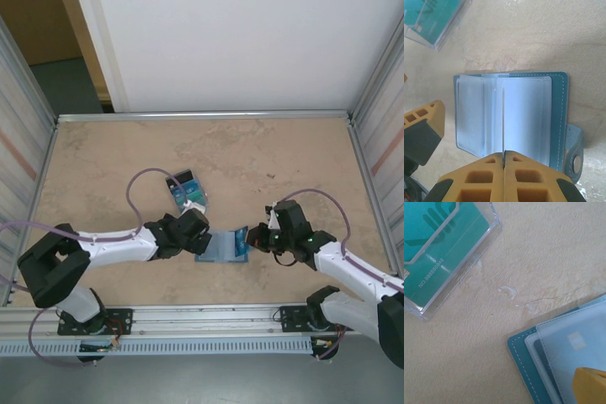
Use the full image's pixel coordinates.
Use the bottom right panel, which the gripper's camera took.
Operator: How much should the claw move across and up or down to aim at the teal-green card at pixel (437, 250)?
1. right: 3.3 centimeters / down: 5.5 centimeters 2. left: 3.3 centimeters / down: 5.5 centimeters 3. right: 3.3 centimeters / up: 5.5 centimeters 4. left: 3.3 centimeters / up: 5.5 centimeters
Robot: 4. left: 3.3 centimeters / up: 5.5 centimeters
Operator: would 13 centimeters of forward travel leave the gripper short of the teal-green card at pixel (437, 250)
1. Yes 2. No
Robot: 2. No
